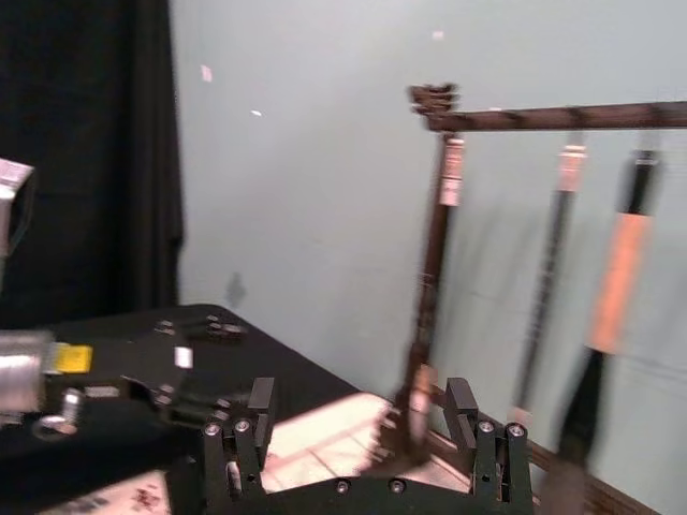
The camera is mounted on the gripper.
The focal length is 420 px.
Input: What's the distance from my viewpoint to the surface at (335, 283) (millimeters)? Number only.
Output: 637
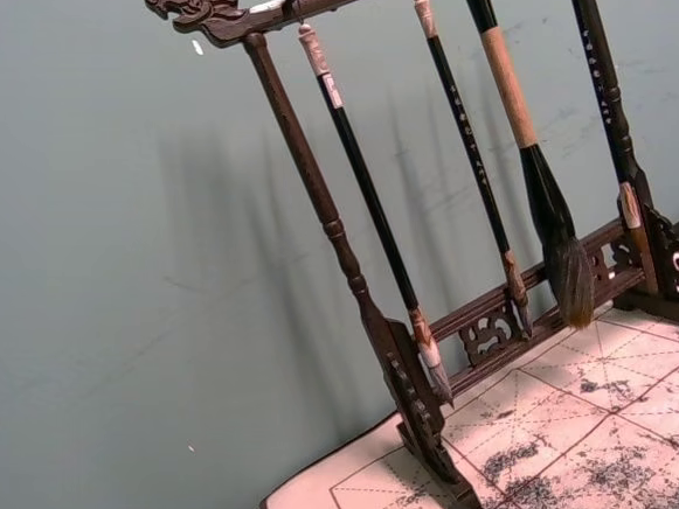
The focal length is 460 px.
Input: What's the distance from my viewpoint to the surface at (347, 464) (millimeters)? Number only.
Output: 356
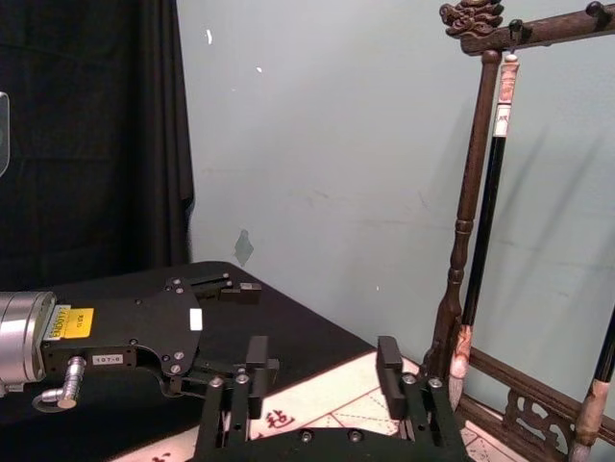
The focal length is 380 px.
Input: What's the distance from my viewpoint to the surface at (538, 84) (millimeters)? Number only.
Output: 343
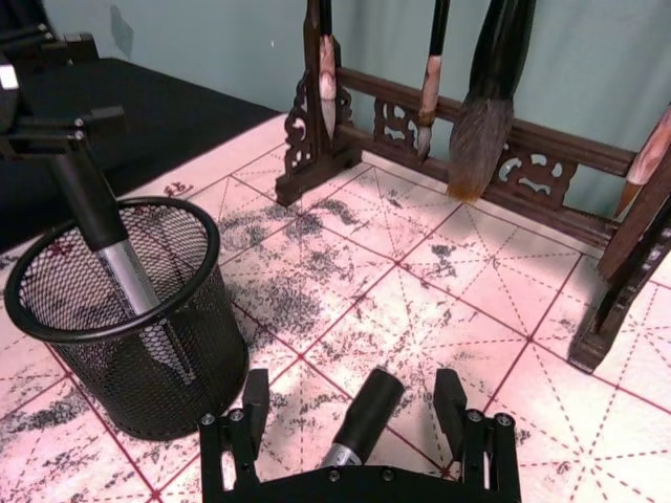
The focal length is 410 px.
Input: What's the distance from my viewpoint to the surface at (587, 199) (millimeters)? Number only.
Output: 345
